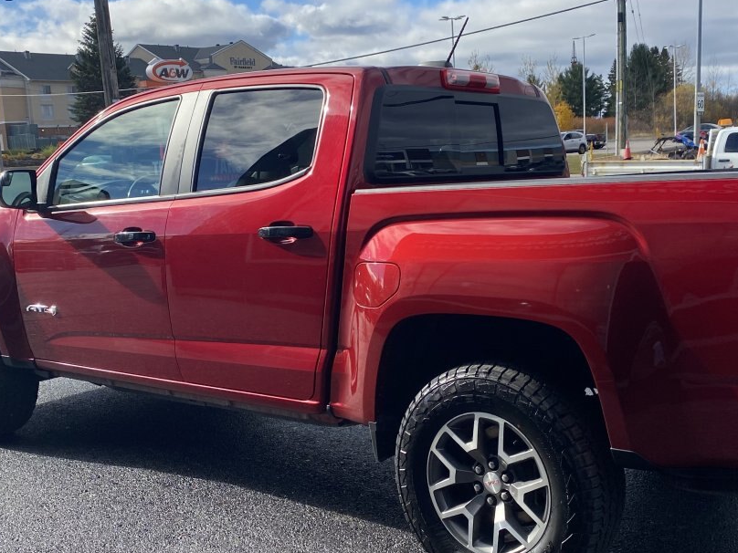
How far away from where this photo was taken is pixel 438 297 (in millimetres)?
3367

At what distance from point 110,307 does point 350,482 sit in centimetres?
149

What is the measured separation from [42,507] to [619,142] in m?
36.0

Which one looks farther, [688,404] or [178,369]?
[178,369]

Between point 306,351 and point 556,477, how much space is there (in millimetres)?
1275

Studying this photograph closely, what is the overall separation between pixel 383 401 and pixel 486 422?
53 cm

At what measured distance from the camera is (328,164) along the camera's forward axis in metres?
3.88

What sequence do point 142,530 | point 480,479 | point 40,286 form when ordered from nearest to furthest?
point 480,479
point 142,530
point 40,286

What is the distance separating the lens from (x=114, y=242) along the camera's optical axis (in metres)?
4.70

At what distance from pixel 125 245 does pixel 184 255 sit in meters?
0.43

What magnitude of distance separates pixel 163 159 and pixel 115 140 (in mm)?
493

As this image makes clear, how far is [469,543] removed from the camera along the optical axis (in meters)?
3.48

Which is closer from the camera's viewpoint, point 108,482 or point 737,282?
point 737,282

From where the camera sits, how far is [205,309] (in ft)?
14.2

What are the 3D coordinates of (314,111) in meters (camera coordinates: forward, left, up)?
(4.06, 0.23, 0.70)

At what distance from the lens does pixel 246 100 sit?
4.38m

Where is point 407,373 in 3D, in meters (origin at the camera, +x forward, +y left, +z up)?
(3.82, -0.16, -0.40)

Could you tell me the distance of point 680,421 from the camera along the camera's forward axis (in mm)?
2902

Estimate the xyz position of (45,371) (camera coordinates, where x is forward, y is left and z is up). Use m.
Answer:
(5.39, 1.79, -0.53)

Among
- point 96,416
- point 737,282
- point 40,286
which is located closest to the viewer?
point 737,282

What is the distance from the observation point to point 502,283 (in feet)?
10.4

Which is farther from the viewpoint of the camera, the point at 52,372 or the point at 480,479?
the point at 52,372

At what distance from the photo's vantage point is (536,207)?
10.2 ft
